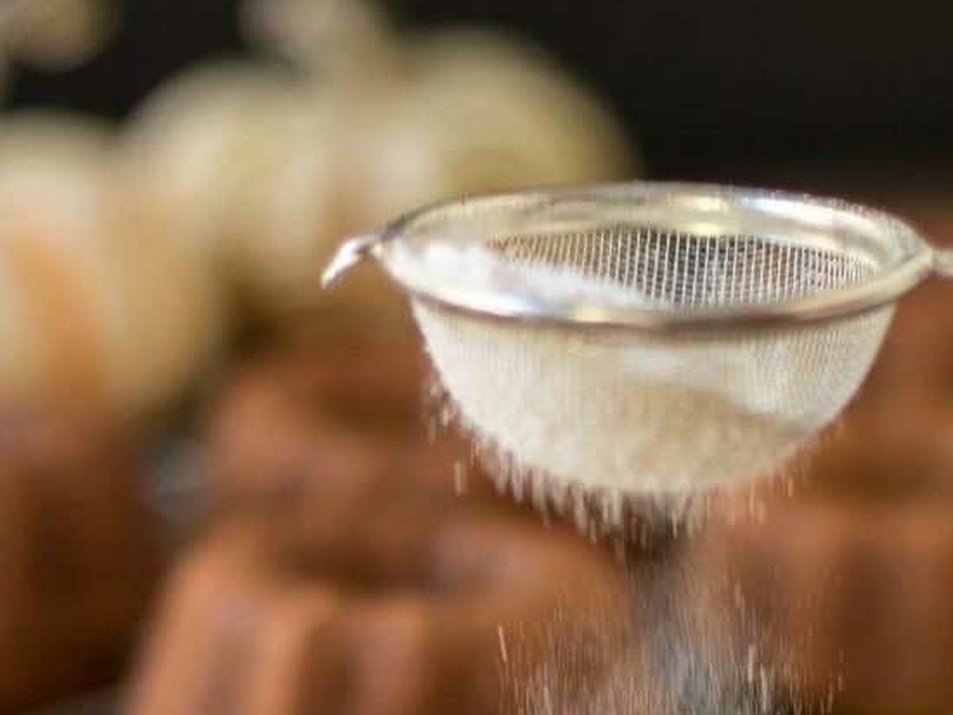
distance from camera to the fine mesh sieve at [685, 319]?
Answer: About 56.6 cm
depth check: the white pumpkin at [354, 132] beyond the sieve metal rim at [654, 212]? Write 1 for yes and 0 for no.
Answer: 1
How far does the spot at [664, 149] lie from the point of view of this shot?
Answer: About 142.8 cm
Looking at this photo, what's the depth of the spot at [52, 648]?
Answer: About 84.8 cm
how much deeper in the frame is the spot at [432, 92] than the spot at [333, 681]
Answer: About 29.1 cm
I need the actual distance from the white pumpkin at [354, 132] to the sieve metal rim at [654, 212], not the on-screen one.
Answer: About 42.0 cm
